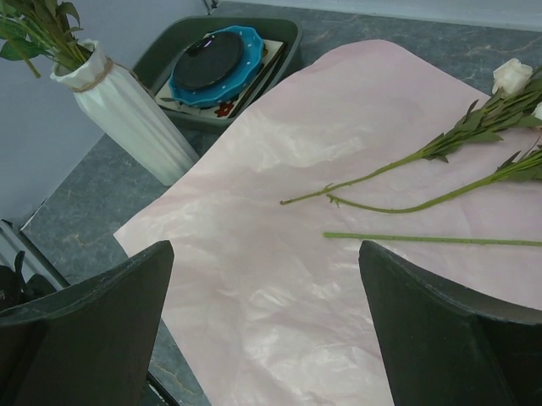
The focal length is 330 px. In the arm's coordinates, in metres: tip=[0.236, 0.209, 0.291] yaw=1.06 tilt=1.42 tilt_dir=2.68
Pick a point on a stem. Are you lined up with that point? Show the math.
Stem: at (383, 237)
Spot straight below the gripper: (346, 341)
Gap right in the image ≈ 0.060 m
Gap up in the image ≈ 0.117 m
Image right, in the arm's axes = (cos(yaw), sin(yaw)) = (cos(1.06), sin(1.06)) = (0.489, 0.872)
Image up, in the arm's axes = (-sin(yaw), cos(yaw)) = (-0.872, 0.489)
Move = gap right · image right + gap up · image up = 0.060 · (0.489, 0.872) + 0.117 · (-0.872, 0.489) = (-0.073, 0.110) m
Target = tip + move = (0.236, 0.209) + (-0.073, 0.110) = (0.163, 0.319) m
Length of the move = √((-0.073)² + 0.110²) = 0.132 m
Lined up (within 0.02 m)? 0.132 ≥ 0.02, so no
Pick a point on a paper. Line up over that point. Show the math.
Paper: at (268, 316)
Spot straight below the gripper: (346, 341)
Gap right in the image ≈ -0.093 m
Gap up in the image ≈ 0.035 m
Image right, in the arm's axes = (cos(yaw), sin(yaw)) = (cos(1.06), sin(1.06)) = (0.489, 0.872)
Image up, in the arm's axes = (-sin(yaw), cos(yaw)) = (-0.872, 0.489)
Move = gap right · image right + gap up · image up = -0.093 · (0.489, 0.872) + 0.035 · (-0.872, 0.489) = (-0.076, -0.064) m
Target = tip + move = (0.236, 0.209) + (-0.076, -0.064) = (0.160, 0.145) m
Length of the move = √((-0.076)² + (-0.064)²) = 0.099 m
Lined up before moving (within 0.02 m)? 0.099 ≥ 0.02, so no
